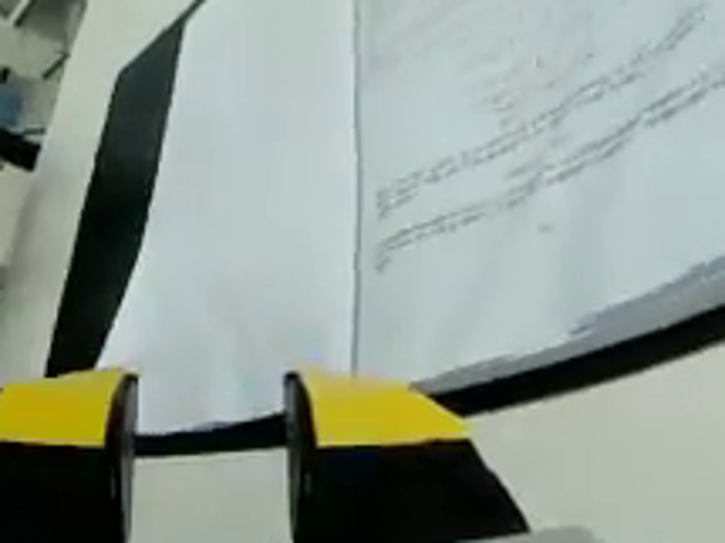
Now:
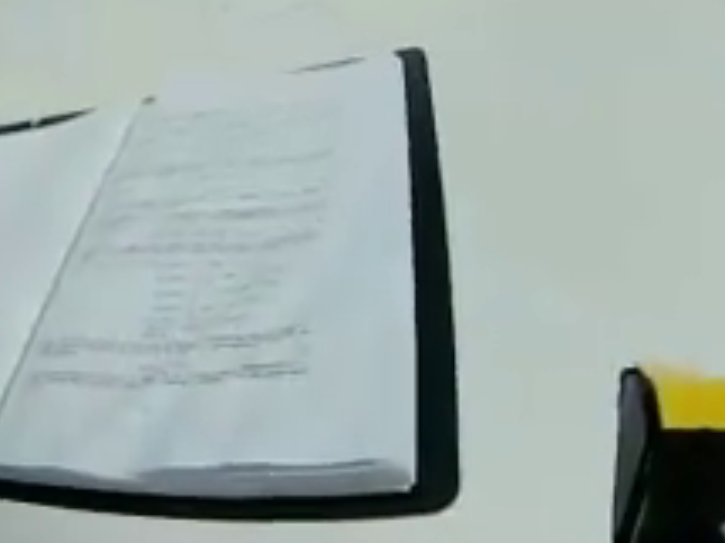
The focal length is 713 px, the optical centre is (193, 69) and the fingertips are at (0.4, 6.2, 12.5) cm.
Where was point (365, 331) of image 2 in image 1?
out of view
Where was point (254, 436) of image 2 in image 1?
[707, 205]
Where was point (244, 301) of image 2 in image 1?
[592, 22]
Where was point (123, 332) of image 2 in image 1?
[461, 137]
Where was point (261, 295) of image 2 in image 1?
[607, 2]
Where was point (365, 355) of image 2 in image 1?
out of view
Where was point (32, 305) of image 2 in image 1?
[344, 155]
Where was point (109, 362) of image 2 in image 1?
[464, 187]
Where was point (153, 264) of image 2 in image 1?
[453, 31]
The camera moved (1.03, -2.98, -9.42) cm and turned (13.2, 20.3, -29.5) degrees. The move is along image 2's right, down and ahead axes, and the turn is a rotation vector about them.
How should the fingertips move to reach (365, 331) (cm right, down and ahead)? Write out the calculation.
Same point in image 1: out of view, so can't triangulate
Estimated depth ≈ 27.0 cm
Right of the camera ≈ 7.0 cm
Down from the camera ≈ 10.6 cm
Offset = (right, down, depth) − fingertips = (7.0, 10.6, 27.0) − (0.4, 6.2, 12.5) = (6.6, 4.4, 14.5) cm
Would closing now pinch that exact spot? no
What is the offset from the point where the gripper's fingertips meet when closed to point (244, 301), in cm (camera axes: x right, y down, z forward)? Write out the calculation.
Same point in image 1: (592, 22)
Lens distortion: too large to triangulate
Estimated depth ≈ 31.0 cm
Right of the camera ≈ 2.3 cm
Down from the camera ≈ 10.5 cm
Offset = (right, down, depth) − fingertips = (2.3, 10.5, 31.0) − (0.4, 6.2, 12.5) = (1.9, 4.3, 18.5) cm
Would closing now pinch that exact spot? no
